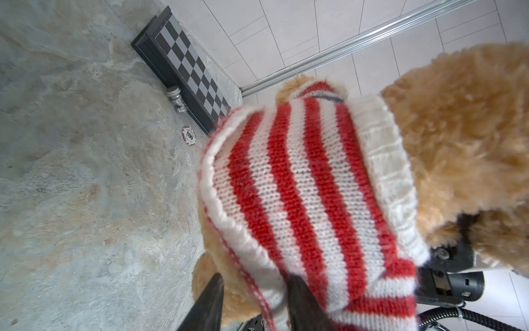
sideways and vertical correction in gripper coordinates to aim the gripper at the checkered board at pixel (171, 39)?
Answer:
Left 16.1 centimeters and up 15.1 centimeters
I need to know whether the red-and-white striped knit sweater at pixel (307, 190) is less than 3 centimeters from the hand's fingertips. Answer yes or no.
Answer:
No
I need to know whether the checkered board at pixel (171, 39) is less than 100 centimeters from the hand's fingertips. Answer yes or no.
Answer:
Yes
